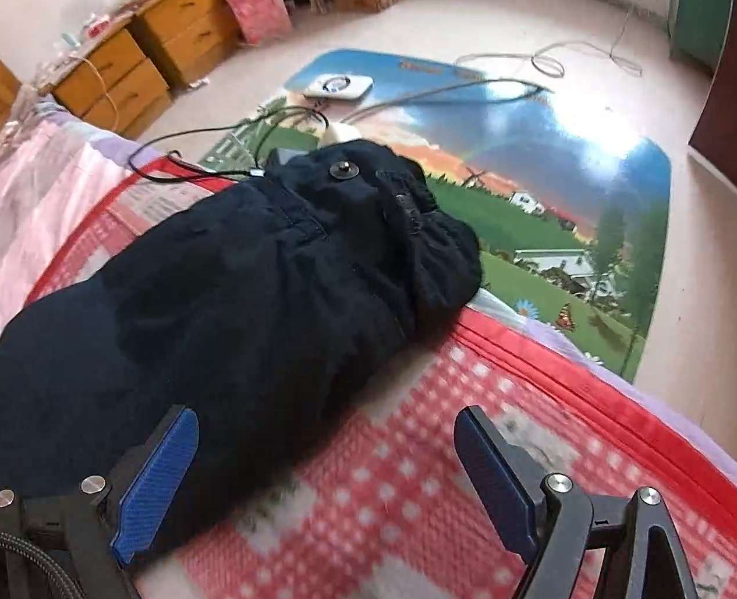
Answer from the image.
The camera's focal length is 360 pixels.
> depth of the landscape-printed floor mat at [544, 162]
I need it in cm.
The landscape-printed floor mat at [544, 162] sits about 35.9 cm away.
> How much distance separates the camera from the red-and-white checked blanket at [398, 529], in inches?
The red-and-white checked blanket at [398, 529] sits about 5.2 in away.
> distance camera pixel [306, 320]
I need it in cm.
About 14.4 cm from the camera.
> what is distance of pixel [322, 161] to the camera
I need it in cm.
Looks like 17.8 cm.
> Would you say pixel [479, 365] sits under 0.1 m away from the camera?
no
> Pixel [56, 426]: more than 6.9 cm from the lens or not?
yes
